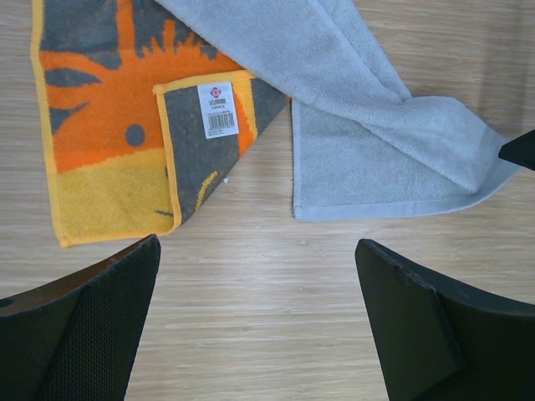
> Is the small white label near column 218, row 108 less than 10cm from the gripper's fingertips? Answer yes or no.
No
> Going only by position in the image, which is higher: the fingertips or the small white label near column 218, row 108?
The small white label near column 218, row 108
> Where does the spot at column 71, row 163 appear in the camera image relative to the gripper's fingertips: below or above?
Above
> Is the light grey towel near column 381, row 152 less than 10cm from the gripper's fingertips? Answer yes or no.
No
